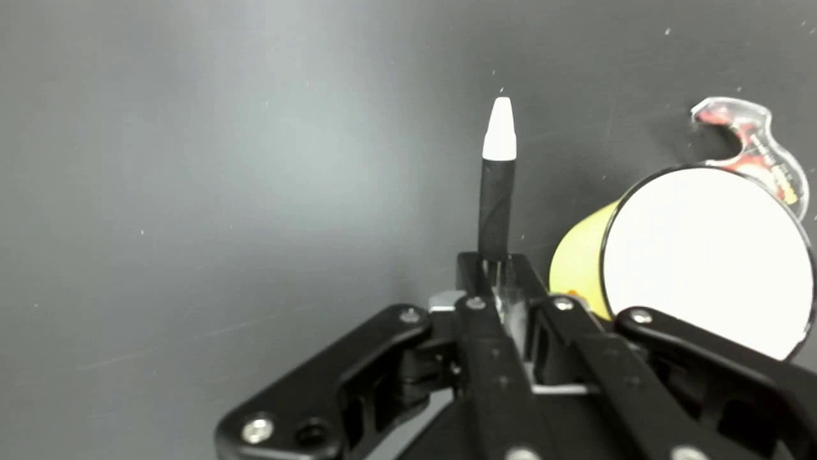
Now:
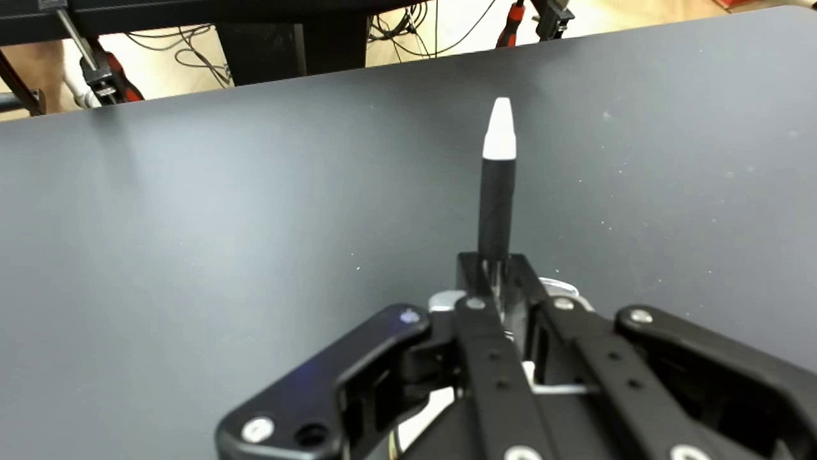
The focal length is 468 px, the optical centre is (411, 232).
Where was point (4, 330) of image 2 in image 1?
[143, 164]
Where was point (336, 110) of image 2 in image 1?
out of view
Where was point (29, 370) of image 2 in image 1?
[179, 204]
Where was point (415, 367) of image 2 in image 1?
on the gripper
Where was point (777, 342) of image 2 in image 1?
out of view
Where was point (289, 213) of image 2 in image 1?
[415, 23]
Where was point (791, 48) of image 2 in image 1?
out of view
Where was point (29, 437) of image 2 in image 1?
[198, 268]
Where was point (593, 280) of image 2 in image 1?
[779, 103]
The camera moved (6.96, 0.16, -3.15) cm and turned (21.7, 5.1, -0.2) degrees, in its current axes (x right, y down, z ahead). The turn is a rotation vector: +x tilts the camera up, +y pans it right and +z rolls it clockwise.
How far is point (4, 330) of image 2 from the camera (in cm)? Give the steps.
Match in image 1: (143, 164)
Lens distortion: small
With the camera's turn undone = (143, 164) rotated by (-21.7, -5.1, 0.2) degrees = (79, 344)
Parallax in x = 79 − 4 = 75 px
Pixels from centre = 79 − 411 = -332 px
Depth = (focal length × move right − pixels from centre × move ahead) ÷ parallax = (468 × 6.96 − (-332) × (-3.15)) ÷ 75 = (3257.28 − 1045.8) ÷ 75 = 2211.48 ÷ 75 = 29.5 cm
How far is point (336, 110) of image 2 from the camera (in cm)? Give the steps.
Match in image 1: out of view, so can't triangulate
Depth by eye ≈ 43.3 cm
